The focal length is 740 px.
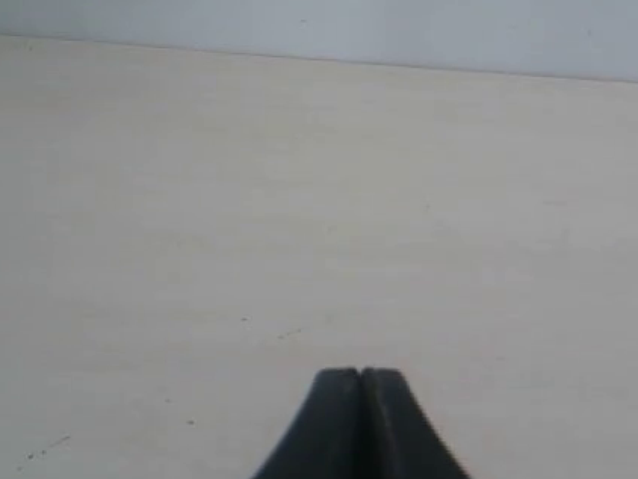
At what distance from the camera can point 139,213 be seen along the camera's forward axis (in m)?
0.460

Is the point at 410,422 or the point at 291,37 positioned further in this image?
the point at 291,37

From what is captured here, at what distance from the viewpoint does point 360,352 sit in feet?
1.222

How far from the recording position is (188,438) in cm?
32.8

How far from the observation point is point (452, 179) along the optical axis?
0.510 m

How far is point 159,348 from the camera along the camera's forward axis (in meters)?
0.370

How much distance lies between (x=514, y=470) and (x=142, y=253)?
0.233 meters

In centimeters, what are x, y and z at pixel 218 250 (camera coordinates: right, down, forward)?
(-5.8, 0.6, 43.4)

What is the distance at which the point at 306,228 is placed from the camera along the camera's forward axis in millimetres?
456

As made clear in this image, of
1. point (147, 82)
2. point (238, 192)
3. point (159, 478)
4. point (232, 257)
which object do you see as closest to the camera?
point (159, 478)

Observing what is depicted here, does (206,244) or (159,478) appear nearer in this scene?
(159,478)

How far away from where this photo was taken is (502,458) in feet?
1.066

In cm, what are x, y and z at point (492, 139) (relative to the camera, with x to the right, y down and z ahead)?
(13.2, -7.6, 55.8)

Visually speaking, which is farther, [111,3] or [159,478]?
[111,3]

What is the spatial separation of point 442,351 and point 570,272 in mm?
108

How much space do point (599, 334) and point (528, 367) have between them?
0.051 meters

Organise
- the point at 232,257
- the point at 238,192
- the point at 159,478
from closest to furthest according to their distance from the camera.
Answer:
the point at 159,478 → the point at 232,257 → the point at 238,192

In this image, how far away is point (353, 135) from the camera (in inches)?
21.83

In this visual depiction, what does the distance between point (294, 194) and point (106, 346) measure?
166 millimetres

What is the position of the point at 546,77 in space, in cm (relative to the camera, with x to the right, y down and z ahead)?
(20.4, -14.5, 65.6)

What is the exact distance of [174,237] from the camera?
44.1cm

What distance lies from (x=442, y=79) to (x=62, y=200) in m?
0.337

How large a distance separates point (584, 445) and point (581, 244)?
157mm
